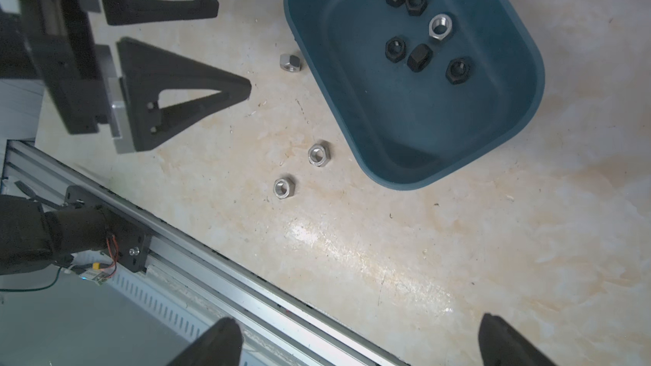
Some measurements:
Which way — right or left — should the gripper move to back off from the silver nut at [318, 155]? right
If the robot picked up the black nut at [421, 55] and carried it over to the silver nut at [318, 155], would it move up or down in the image? down
Compared with the silver nut at [318, 155], is the black nut at [421, 55] further right or left in the photo? right
